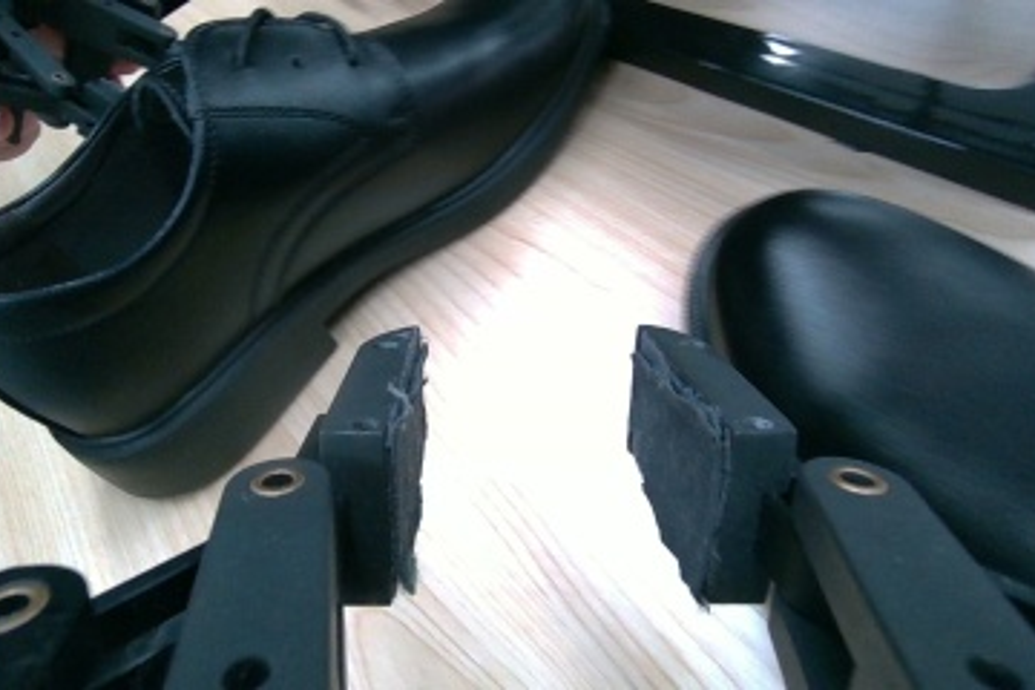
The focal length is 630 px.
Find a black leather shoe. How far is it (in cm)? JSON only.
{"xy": [311, 148], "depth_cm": 19.2}
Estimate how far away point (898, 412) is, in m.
0.122
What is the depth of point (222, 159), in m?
0.175
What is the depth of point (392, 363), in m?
0.091
